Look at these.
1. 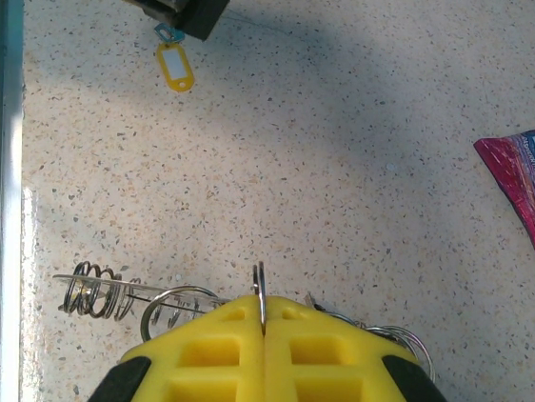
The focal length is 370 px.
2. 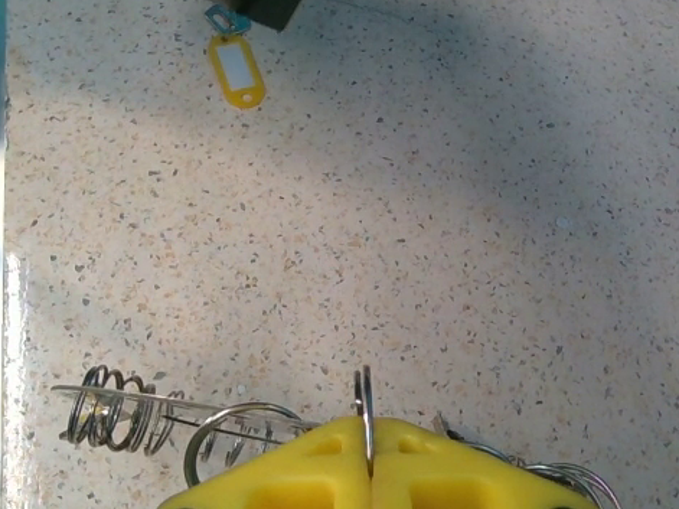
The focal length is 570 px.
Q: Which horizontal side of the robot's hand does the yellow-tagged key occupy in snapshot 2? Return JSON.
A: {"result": "left"}
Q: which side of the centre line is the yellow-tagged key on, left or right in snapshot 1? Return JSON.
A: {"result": "left"}
